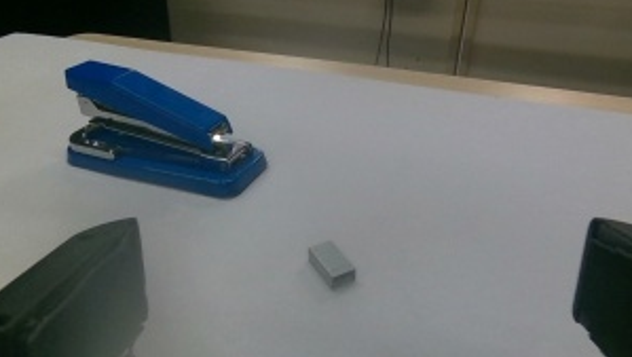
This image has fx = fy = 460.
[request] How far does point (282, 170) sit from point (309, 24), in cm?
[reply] 129.5
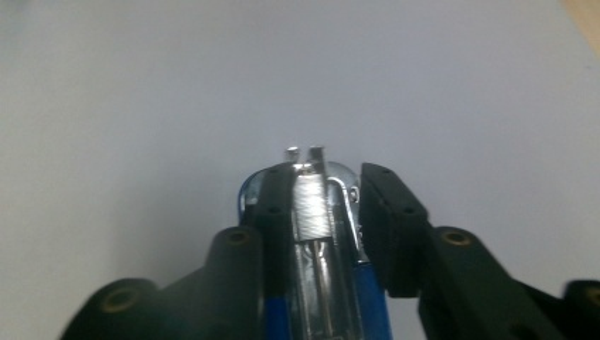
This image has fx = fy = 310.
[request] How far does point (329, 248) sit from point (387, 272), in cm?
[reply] 2.2
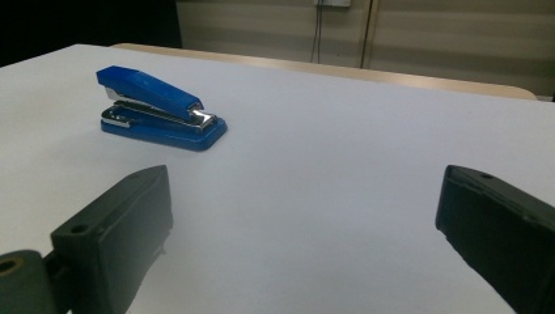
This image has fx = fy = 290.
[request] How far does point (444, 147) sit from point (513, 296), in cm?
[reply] 21.8
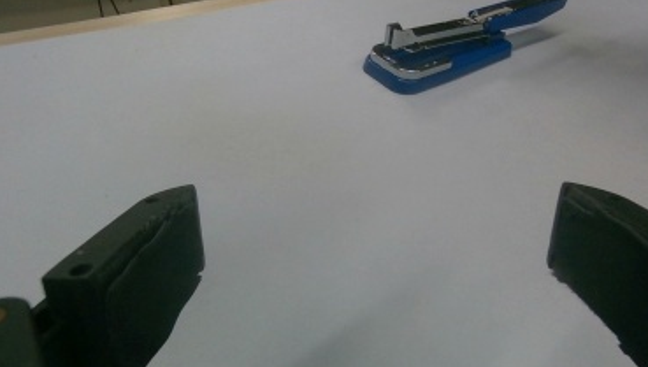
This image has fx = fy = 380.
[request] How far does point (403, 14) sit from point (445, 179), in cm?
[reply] 24.9
